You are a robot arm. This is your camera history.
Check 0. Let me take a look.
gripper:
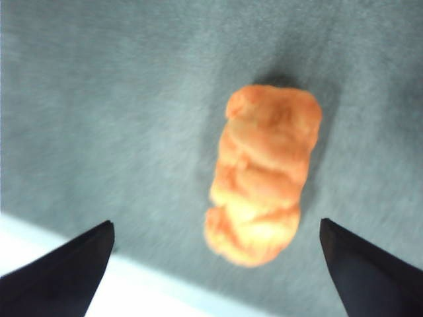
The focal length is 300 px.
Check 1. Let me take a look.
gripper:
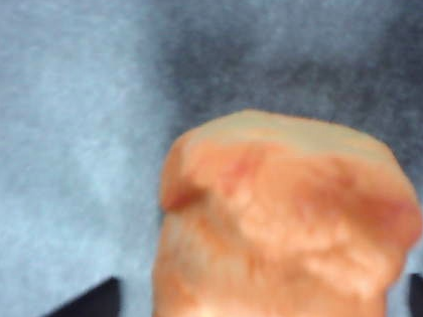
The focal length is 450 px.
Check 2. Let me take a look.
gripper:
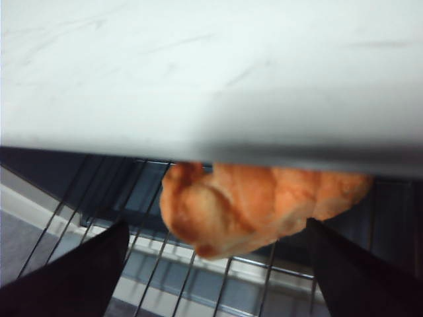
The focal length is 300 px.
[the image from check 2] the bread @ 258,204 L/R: Right
